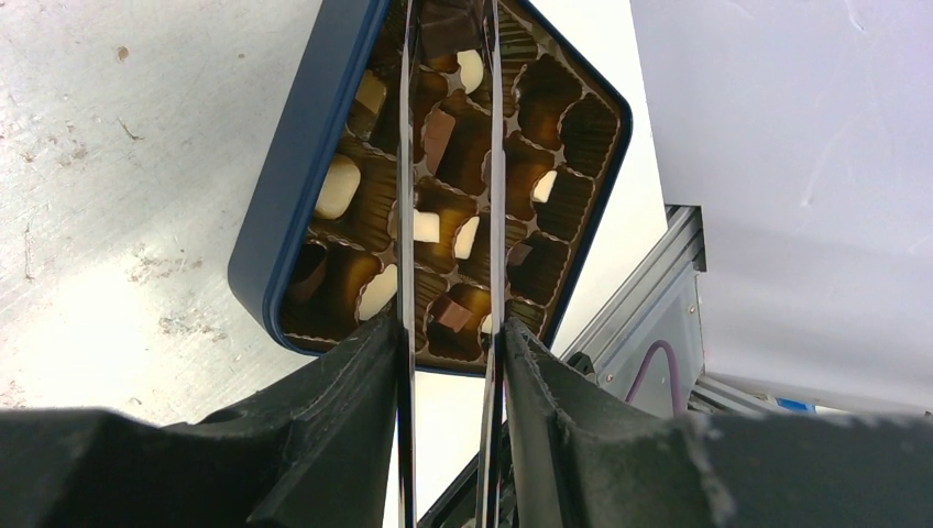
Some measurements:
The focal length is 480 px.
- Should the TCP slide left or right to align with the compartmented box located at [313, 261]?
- Left.
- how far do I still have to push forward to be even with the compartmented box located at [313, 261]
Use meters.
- 0.064 m.
